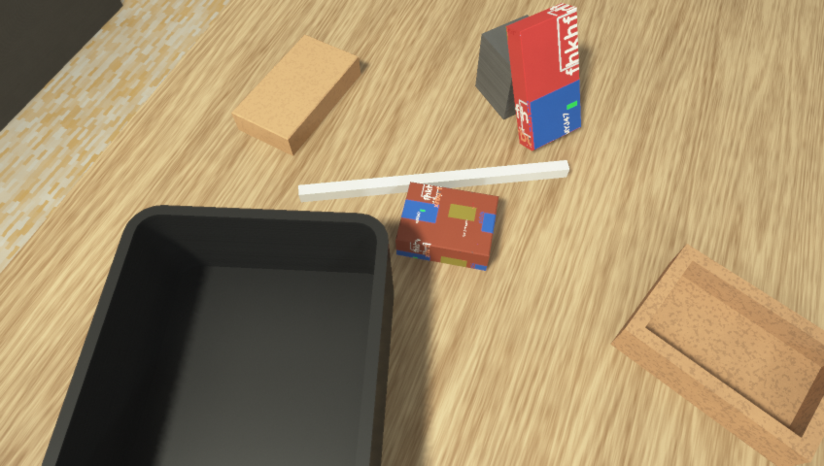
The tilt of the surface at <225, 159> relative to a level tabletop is 0 degrees.
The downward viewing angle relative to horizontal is 61 degrees.
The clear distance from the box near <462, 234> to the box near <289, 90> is 4 inches.
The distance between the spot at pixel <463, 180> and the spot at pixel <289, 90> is 6 inches.
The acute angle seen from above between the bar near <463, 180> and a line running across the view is 6 degrees.
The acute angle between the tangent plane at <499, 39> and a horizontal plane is 0 degrees.
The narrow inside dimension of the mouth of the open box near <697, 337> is 2 inches.
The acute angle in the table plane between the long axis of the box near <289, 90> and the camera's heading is 31 degrees.
